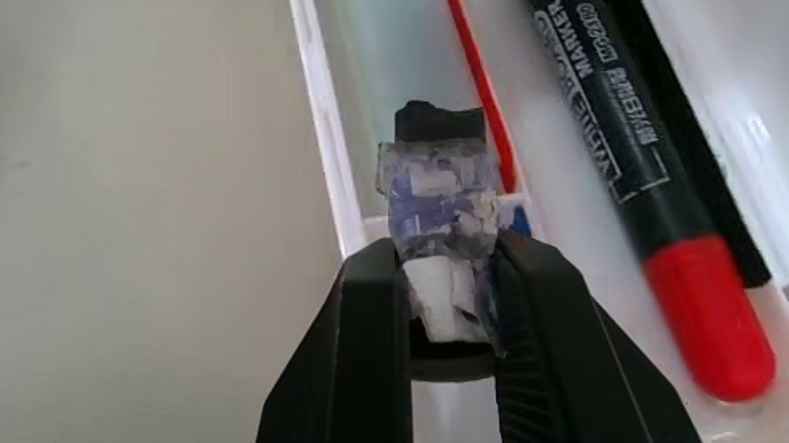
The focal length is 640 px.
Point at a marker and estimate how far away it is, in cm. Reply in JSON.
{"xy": [686, 258], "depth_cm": 14.6}
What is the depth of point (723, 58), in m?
0.159
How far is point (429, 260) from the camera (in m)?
0.087
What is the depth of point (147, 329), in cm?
14.2
